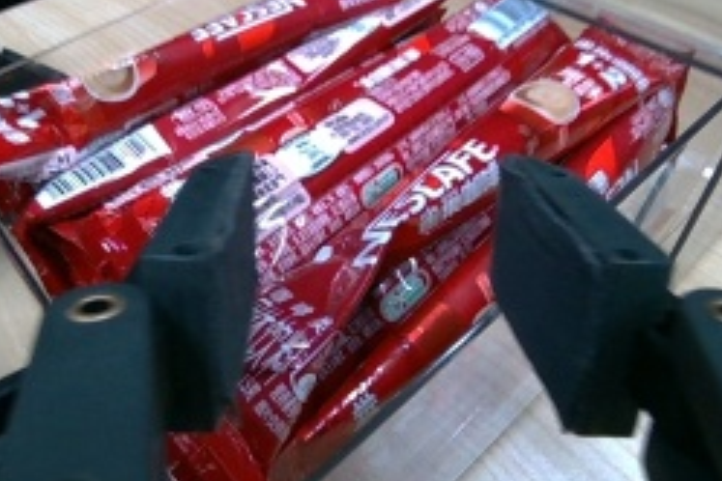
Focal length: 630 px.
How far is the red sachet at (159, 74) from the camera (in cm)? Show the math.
True size ≈ 1.5 cm
Endpoints: (150, 51), (172, 105)
Size in the image = √((172 - 150)² + (105 - 51)²) = 58 px
Depth = focal length · true size / size in the image = 630 · 1.5 / 58 = 16.3 cm
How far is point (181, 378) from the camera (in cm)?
7.3
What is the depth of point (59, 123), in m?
0.154
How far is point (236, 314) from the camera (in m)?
0.079
